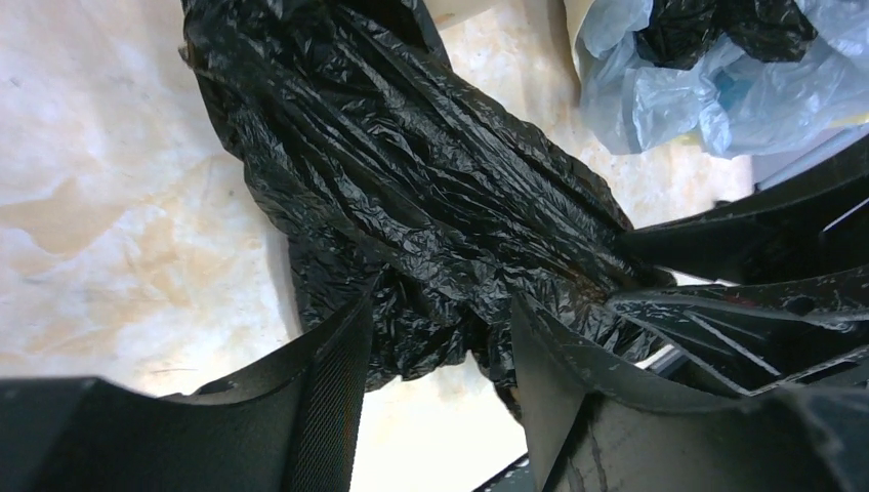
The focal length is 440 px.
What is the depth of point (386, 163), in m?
0.184
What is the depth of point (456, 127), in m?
0.187
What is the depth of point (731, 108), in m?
0.387
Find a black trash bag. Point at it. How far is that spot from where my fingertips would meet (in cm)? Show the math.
Where the fingertips would meet: pixel (441, 303), depth ≈ 14.9 cm
Black trash bag: pixel (423, 195), depth ≈ 19.1 cm
Ahead = object depth - fingertip depth = 19.1 - 14.9 = 4.2 cm
Right of the fingertips ≈ -0.8 cm
Down from the fingertips ≈ -4.1 cm
Total distance = sqrt(ahead^2 + right^2 + down^2) = sqrt(4.2^2 + (-0.8)^2 + (-4.1)^2) = 5.9 cm
